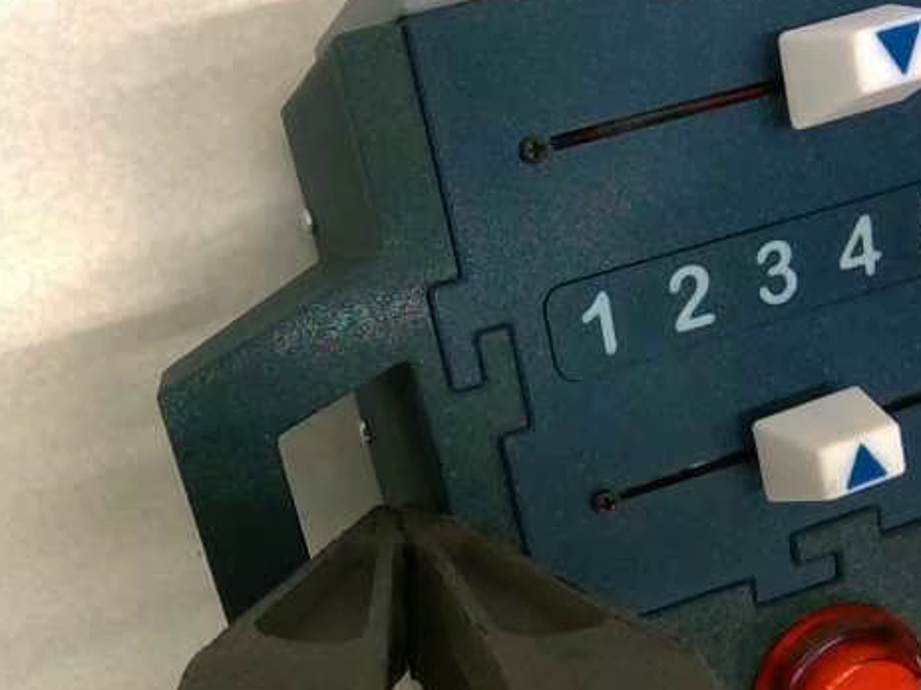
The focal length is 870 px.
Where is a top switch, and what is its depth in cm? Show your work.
Location: (862, 56)
Endpoints: (852, 15), (876, 108)
Size in the image = √((876 - 852)² + (108 - 15)²) = 96 px
Real size ≈ 1.3 cm
Distance = focal length · real size / size in the image = 870 · 1.3 / 96 = 11.8 cm
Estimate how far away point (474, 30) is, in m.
0.12
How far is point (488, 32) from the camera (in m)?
0.12
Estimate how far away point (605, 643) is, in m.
0.09
